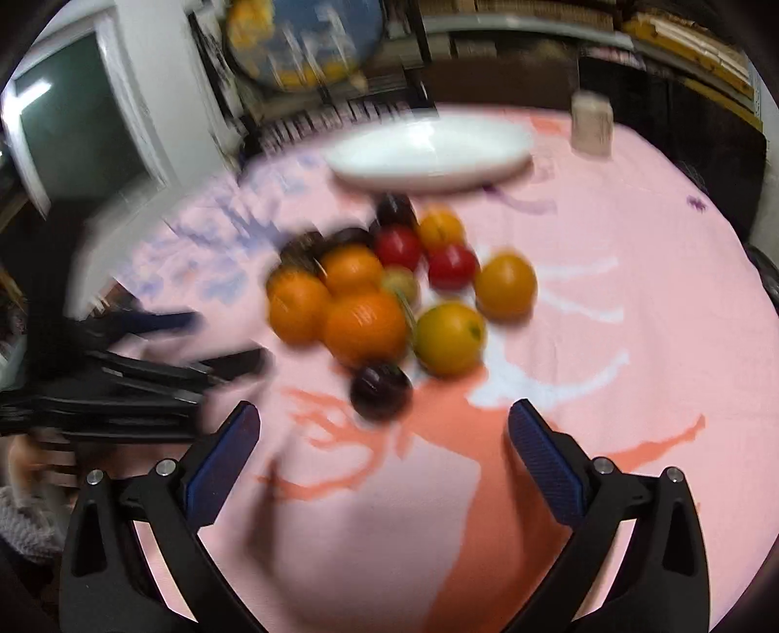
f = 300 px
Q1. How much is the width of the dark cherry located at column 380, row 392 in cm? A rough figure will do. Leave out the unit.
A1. 3

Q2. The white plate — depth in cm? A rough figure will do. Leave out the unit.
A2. 35

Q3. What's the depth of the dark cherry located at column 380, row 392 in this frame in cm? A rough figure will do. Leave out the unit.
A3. 12

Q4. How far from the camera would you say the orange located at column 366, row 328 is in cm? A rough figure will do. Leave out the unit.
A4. 14

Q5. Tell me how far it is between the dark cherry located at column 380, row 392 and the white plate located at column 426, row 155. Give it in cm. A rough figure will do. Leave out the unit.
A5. 34

